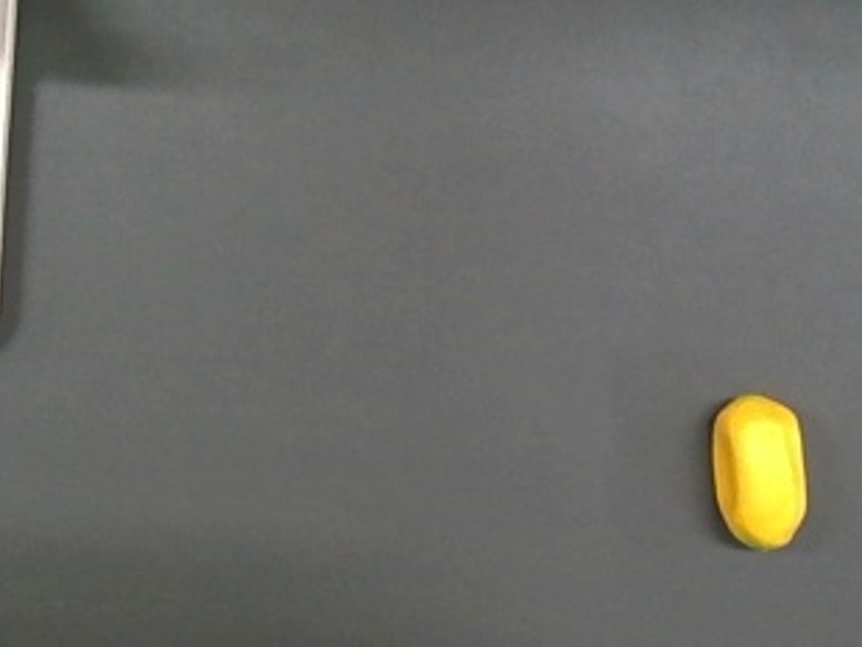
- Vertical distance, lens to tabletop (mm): 592
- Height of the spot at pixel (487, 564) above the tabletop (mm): 0
